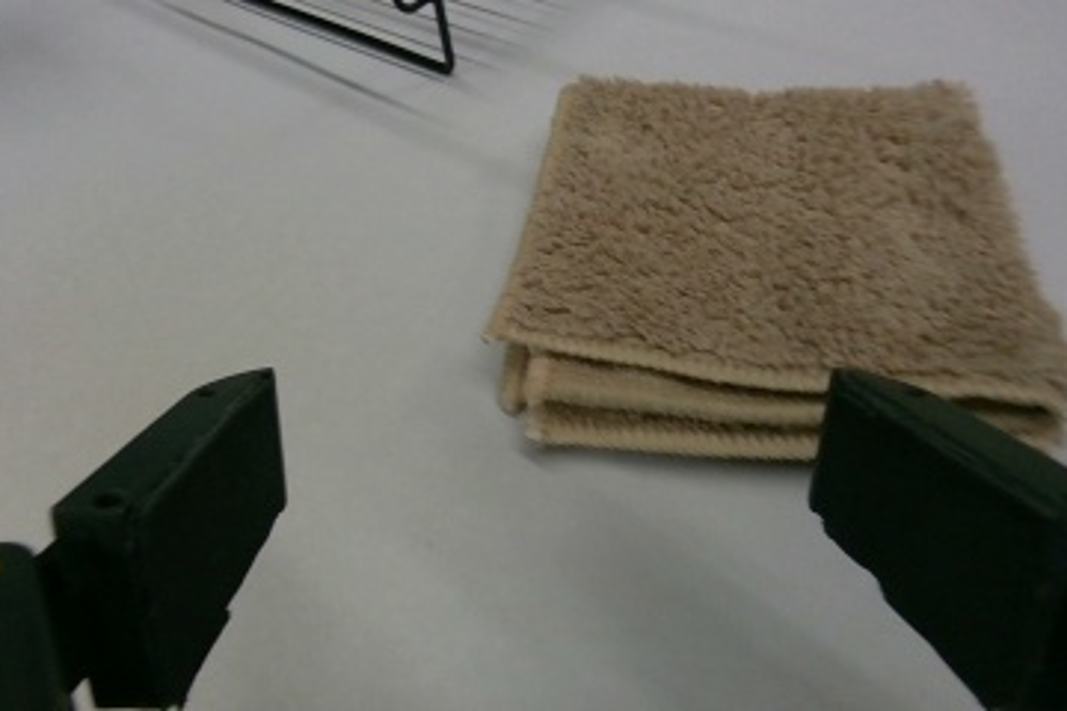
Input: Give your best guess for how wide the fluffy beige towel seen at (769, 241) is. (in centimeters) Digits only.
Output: 12.5
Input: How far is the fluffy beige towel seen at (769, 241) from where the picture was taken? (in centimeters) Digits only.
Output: 17.2
